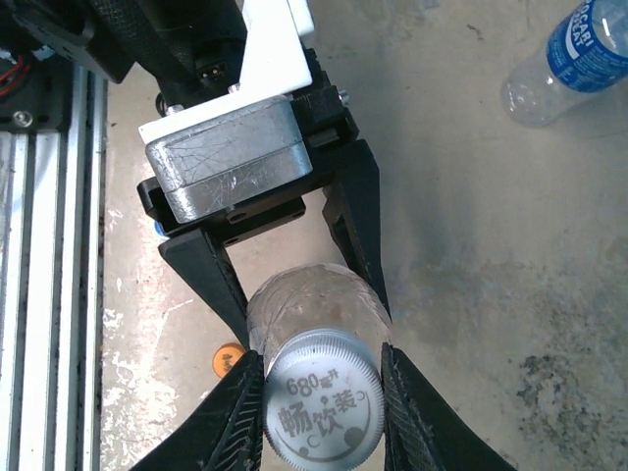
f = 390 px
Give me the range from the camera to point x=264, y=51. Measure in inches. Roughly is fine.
4
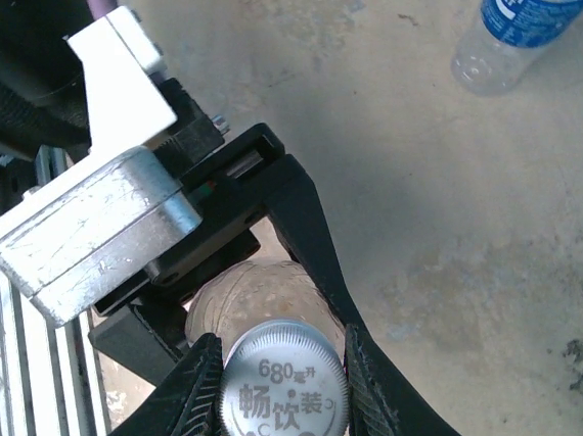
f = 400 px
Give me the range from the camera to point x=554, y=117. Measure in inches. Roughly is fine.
14
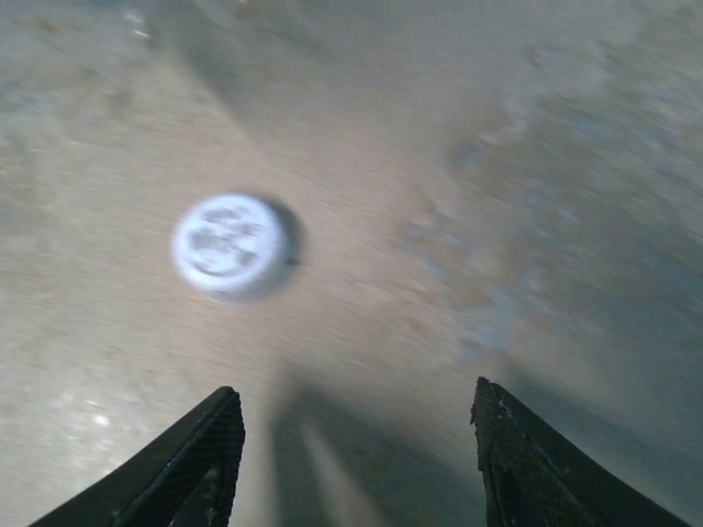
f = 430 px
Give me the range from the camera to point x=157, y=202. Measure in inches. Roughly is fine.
5
